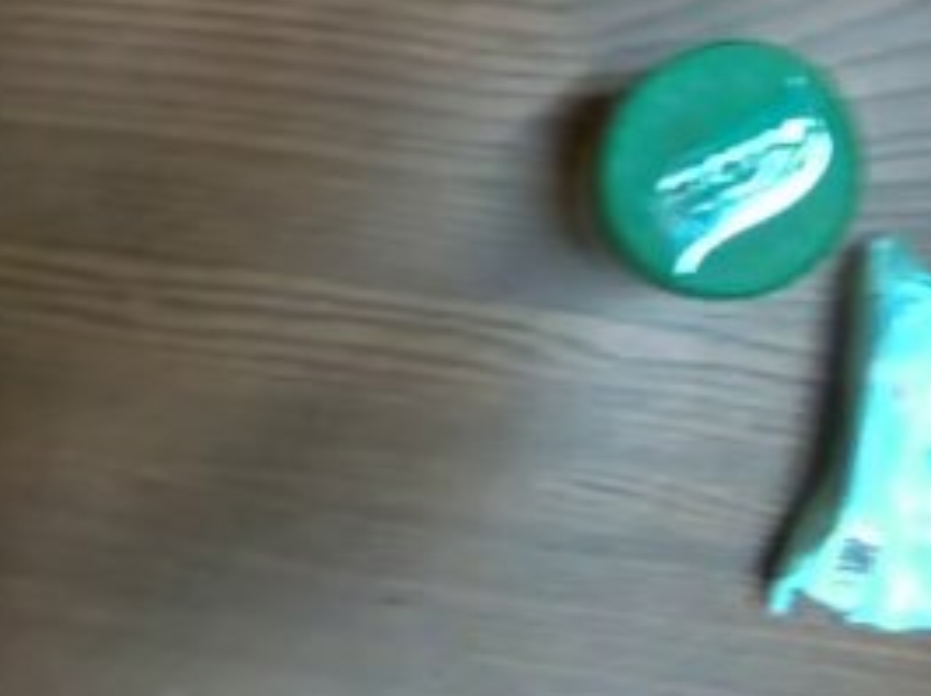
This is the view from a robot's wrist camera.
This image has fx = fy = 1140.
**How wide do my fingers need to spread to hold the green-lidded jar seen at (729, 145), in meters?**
0.065m

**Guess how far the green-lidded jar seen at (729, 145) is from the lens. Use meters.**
0.282m

